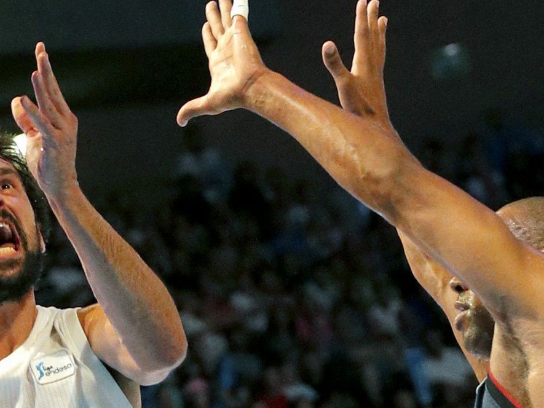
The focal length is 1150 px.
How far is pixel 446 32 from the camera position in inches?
551

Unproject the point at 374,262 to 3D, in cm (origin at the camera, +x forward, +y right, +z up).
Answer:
(1128, 100, -57)

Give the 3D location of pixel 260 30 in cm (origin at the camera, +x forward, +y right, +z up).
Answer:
(1292, -12, 195)

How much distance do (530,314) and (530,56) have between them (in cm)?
1185

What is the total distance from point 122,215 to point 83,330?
23.4 ft

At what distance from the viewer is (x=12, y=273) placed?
366 cm

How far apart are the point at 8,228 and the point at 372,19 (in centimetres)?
134

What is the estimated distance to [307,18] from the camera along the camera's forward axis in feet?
44.8

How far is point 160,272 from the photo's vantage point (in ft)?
33.1

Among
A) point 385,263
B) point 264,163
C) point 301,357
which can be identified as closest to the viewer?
point 301,357

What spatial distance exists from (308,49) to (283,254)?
3.54m

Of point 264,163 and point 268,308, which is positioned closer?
point 268,308

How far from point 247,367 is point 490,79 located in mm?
6211

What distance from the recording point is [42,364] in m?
3.64

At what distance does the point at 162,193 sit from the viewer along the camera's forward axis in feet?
42.0

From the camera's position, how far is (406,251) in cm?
389

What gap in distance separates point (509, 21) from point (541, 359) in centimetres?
1185

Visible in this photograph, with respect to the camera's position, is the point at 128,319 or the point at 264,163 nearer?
the point at 128,319

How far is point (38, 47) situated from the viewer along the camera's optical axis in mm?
3326

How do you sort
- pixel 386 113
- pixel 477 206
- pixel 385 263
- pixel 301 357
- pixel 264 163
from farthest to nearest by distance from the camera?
1. pixel 264 163
2. pixel 385 263
3. pixel 301 357
4. pixel 386 113
5. pixel 477 206

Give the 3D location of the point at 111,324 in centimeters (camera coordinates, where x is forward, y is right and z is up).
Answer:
(355, -50, -37)

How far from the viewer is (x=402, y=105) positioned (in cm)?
1393

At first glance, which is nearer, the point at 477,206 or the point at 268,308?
the point at 477,206
